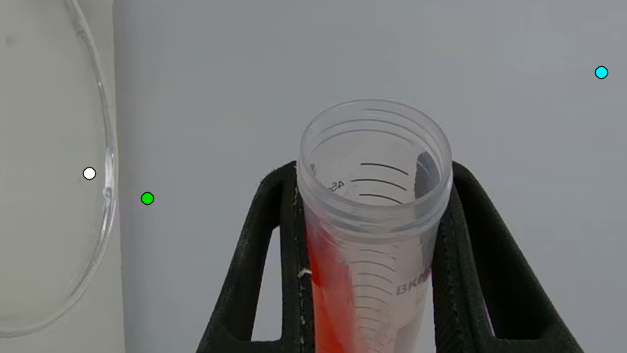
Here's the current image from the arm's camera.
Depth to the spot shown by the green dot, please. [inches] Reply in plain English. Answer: 15.0 inches.
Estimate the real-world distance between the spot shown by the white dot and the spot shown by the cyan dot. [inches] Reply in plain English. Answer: Around 13.5 inches.
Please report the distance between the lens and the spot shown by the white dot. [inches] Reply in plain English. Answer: Looks like 12.9 inches.
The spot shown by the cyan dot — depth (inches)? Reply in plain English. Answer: Around 14.2 inches.
